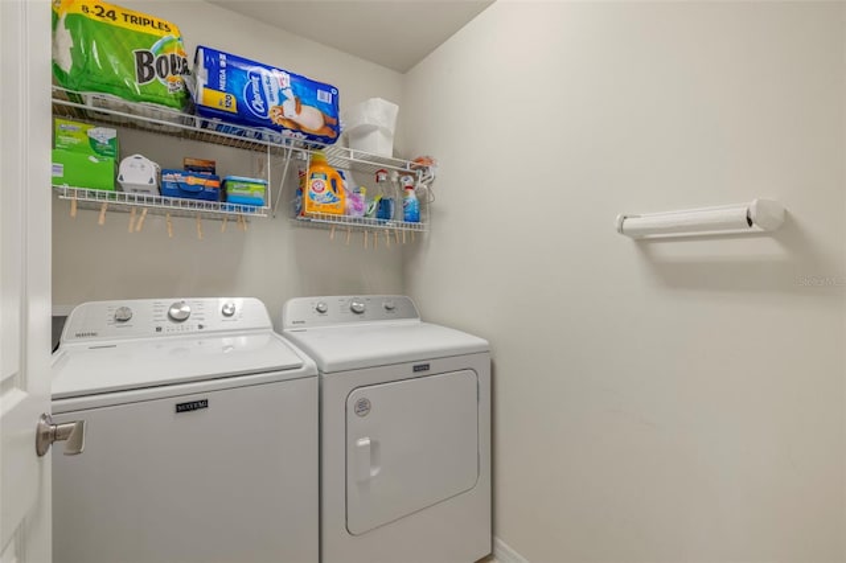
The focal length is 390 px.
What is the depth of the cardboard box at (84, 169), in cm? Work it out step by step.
Edge pixels: (51, 166), (116, 172)
True size ~ 21.7 cm
Size in the image = sqrt((116 - 51)**2 + (172 - 166)**2) = 65 px
Depth = focal length * true size / size in the image = 390 * 21.7 / 65 = 130.2 cm
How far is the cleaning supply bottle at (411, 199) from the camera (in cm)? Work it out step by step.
Edge pixels: (409, 175), (412, 223)
True size ~ 25.4 cm
Size in the image = sqrt((412 - 409)**2 + (223 - 175)**2) = 48 px
Depth = focal length * true size / size in the image = 390 * 25.4 / 48 = 206.4 cm
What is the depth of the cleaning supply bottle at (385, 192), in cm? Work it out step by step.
Edge pixels: (384, 169), (384, 221)
True size ~ 27.4 cm
Size in the image = 221 - 169 = 52 px
Depth = focal length * true size / size in the image = 390 * 27.4 / 52 = 205.5 cm
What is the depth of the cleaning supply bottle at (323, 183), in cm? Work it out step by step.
Edge pixels: (321, 150), (321, 216)
True size ~ 29.6 cm
Size in the image = 216 - 150 = 66 px
Depth = focal length * true size / size in the image = 390 * 29.6 / 66 = 174.9 cm
